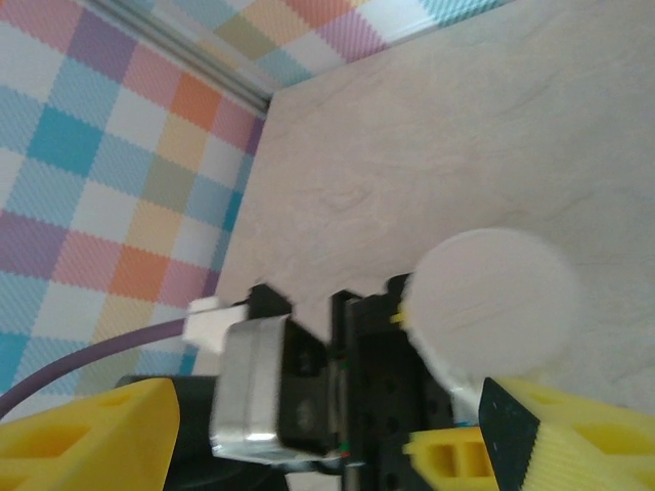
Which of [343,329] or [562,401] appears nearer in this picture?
[562,401]

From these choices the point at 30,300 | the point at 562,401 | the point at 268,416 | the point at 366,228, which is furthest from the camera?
the point at 30,300

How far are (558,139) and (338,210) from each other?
0.944 feet

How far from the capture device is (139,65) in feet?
2.326

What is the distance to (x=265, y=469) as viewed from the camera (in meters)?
0.191

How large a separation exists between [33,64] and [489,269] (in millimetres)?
752

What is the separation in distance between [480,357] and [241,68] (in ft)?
2.667

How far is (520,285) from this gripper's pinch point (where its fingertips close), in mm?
52

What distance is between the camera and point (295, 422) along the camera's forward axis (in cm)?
12.3

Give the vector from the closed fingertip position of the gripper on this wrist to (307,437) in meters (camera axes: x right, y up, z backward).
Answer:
(-0.006, -0.026, -0.036)

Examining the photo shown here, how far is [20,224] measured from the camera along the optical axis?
1.979ft

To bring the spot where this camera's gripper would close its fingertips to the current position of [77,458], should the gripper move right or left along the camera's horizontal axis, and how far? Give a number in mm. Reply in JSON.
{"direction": "left", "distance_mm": 38}

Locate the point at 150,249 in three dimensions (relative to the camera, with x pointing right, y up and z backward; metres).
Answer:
(-0.317, -0.004, -0.739)

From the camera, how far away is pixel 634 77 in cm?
35.8

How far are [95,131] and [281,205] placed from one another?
0.334 meters

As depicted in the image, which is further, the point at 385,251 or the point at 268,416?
the point at 385,251

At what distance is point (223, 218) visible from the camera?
2.754ft

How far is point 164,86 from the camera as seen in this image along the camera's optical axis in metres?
0.741

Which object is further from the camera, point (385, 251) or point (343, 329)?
point (385, 251)

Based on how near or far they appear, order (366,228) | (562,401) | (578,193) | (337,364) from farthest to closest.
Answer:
(366,228) > (578,193) > (337,364) > (562,401)

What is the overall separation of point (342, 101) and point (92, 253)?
1.596 ft

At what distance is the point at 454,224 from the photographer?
44.1cm

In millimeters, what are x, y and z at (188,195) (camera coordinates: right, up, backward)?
(-261, 100, -784)

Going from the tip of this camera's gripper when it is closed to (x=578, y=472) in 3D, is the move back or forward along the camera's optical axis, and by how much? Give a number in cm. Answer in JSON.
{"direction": "back", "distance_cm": 3.4}

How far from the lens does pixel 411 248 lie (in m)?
0.472

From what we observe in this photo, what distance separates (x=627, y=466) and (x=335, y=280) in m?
0.488

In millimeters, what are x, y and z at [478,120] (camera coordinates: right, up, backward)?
(179, 146, -460)
